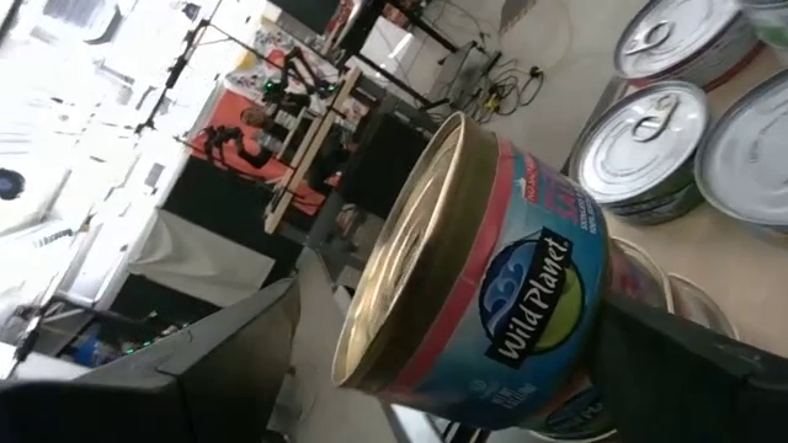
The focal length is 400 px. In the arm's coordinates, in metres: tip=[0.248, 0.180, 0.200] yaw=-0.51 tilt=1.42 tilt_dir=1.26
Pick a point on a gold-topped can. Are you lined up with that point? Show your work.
Gold-topped can: at (493, 277)
Spot straight below the gripper: (687, 439)
Gap right in the picture ≈ 0.021 m (as if seen from straight overhead; perspective puts the point's pixel left of the landing spot)
Gap up in the picture ≈ -0.013 m (as if seen from straight overhead; perspective puts the point's pixel above the landing spot)
Picture right, in the arm's axes = (cos(yaw), sin(yaw)) = (cos(-0.51), sin(-0.51)) = (0.873, -0.488)
Picture up, in the arm's axes = (-sin(yaw), cos(yaw)) = (0.488, 0.873)
Move = gap right × picture right + gap up × picture up = 0.021 × (0.873, -0.488) + (-0.013) × (0.488, 0.873) = (0.012, -0.022) m
Goal = tip + move = (0.248, 0.180) + (0.012, -0.022) = (0.260, 0.158) m
Length of the move = √(0.012² + (-0.022)²) = 0.025 m
Lined up (within 0.02 m)? 0.025 ≥ 0.02, so no
